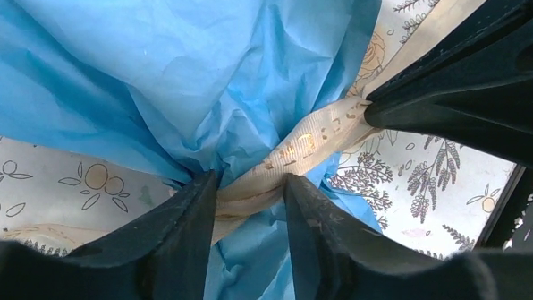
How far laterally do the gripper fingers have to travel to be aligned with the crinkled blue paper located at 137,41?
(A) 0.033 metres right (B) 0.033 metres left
B
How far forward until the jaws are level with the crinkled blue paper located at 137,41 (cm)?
1.4 centimetres
